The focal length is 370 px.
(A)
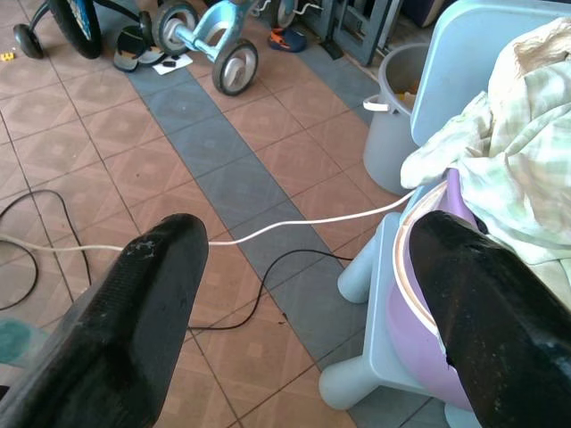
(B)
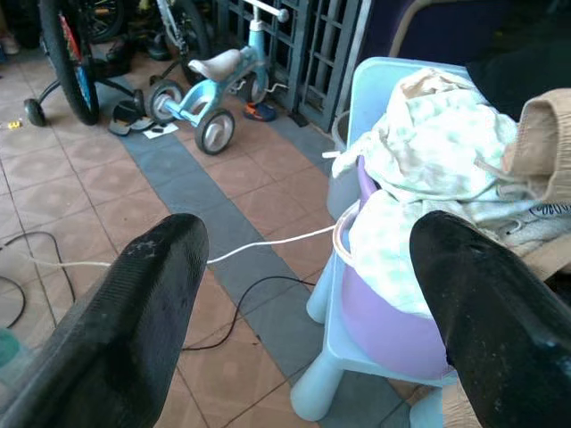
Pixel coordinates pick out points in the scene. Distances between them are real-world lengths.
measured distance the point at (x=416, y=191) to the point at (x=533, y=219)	11.3 centimeters.
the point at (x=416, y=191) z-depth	37.3 centimeters.
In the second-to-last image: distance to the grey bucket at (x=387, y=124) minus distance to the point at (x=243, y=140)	-20.1 centimeters.
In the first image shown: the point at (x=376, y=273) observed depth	62.2 centimeters.
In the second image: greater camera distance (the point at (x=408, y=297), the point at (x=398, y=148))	The point at (x=398, y=148).
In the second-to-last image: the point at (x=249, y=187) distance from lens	101.6 centimeters.
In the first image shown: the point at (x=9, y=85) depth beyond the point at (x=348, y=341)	29.1 centimeters.
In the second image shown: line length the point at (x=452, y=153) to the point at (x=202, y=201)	91.0 centimeters.
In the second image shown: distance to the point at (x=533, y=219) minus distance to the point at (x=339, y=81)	-104.8 centimeters.
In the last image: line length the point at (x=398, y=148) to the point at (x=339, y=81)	107.1 centimeters.
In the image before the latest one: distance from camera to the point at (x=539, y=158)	29.9 centimeters.
